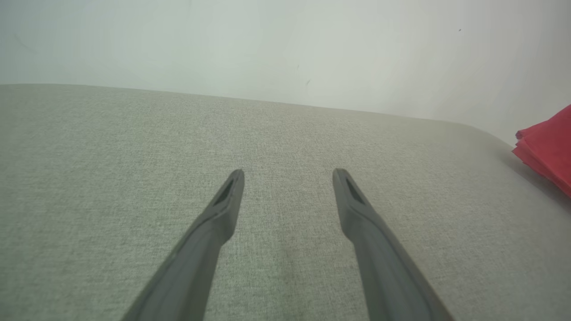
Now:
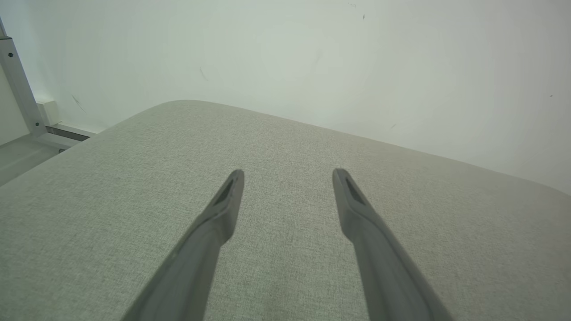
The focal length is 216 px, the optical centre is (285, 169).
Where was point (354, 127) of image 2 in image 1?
[261, 92]
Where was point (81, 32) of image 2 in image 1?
out of view
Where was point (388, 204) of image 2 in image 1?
[285, 202]
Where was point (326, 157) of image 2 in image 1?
[196, 141]
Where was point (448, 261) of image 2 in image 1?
hidden
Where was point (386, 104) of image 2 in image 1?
[291, 59]
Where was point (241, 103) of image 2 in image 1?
[98, 79]
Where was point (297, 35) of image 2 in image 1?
out of view
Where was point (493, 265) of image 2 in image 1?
[429, 257]
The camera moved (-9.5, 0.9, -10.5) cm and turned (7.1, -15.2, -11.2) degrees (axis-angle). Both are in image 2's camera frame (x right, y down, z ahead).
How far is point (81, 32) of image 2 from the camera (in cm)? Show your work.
Same point in image 1: out of view, so can't triangulate
Depth by eye ~ 59.8 cm
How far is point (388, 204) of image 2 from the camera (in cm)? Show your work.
Same point in image 1: (285, 202)
Lens distortion: small
With the camera's turn undone = (285, 202) rotated by (-7.1, 15.2, 11.2) degrees = (335, 237)
Shift in x = 335 - 388 = -53 px
Pixels from centre = 335 - 285 = 50 px
Depth = (focal length * move right - pixels from centre * move ahead) / shift = (216 * (-9.5) - 50 * (-10.5)) / (-53) = (-2052 - (-525)) / (-53) = -1527 / (-53) = 28.8 cm
